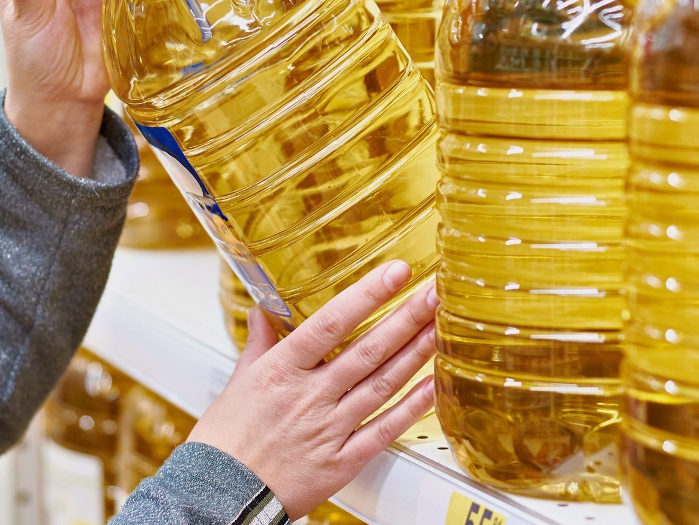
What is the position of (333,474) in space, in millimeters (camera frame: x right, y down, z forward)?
(-12, 160, 932)

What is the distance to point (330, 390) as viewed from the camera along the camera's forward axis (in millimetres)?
918

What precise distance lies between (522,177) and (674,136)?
0.57 feet

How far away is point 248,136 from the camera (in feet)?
3.23

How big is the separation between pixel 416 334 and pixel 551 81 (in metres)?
0.23

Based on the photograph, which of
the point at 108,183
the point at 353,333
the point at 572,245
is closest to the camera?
the point at 572,245

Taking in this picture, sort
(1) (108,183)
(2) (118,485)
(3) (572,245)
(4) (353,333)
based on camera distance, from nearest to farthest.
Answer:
(3) (572,245)
(4) (353,333)
(1) (108,183)
(2) (118,485)

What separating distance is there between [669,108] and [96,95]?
0.74 meters

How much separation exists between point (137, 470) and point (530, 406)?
3.17ft

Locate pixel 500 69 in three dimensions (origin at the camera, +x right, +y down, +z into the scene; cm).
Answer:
(10, -12, 78)

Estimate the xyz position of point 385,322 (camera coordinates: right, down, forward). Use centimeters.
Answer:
(3, 4, 89)

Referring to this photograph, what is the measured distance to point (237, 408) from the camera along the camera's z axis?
0.96m

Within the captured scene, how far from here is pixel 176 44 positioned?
1.01 meters

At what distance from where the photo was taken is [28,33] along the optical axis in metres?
1.17

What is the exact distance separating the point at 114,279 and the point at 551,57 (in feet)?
2.85

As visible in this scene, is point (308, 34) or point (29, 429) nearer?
point (308, 34)

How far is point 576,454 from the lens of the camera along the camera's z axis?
0.80m

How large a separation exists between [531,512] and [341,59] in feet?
1.30

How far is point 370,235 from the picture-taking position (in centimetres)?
99

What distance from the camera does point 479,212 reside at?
0.83 m

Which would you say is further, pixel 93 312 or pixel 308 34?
pixel 93 312

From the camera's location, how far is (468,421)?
844mm
